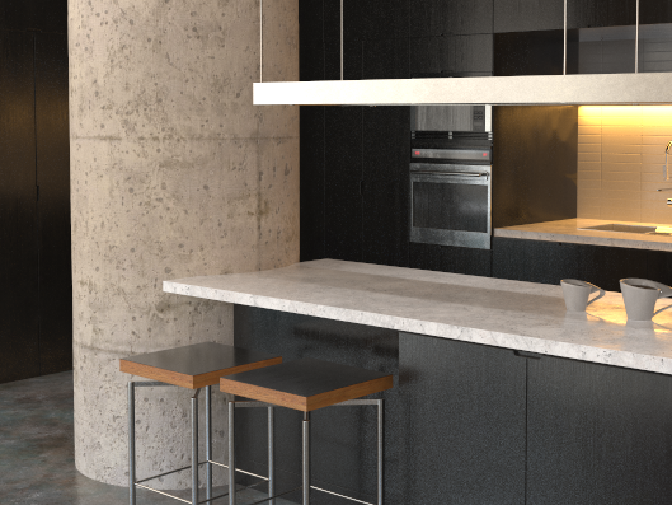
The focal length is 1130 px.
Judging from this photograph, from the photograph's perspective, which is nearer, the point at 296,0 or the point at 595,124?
the point at 296,0

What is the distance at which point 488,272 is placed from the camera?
7.09m

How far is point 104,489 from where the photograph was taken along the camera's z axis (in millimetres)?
5149

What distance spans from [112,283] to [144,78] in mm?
919

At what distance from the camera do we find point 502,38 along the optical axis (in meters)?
6.97

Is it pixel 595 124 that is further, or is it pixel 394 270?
pixel 595 124

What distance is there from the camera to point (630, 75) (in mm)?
3491

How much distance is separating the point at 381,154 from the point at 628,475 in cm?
447

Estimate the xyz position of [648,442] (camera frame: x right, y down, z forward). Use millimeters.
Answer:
(929, 562, 3330)

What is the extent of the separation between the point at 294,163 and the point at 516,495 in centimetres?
220

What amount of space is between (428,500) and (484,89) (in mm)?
1440

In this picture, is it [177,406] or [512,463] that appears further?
[177,406]

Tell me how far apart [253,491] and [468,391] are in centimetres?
163

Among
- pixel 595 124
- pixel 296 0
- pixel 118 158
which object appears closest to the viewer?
pixel 118 158

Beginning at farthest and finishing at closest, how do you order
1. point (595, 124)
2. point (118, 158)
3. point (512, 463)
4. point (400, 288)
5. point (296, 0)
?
point (595, 124), point (296, 0), point (118, 158), point (400, 288), point (512, 463)

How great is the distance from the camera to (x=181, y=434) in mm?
5100

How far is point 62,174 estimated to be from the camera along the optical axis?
24.1ft

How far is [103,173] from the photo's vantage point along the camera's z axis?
506 centimetres

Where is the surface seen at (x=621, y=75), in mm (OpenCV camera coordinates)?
(910, -562, 3513)

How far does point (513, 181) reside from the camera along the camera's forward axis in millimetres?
7176

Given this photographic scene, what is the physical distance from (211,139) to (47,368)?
3.01 meters

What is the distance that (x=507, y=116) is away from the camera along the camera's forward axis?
7.07m

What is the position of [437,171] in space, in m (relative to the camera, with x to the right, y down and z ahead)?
(0.66, -0.53, 7.28)
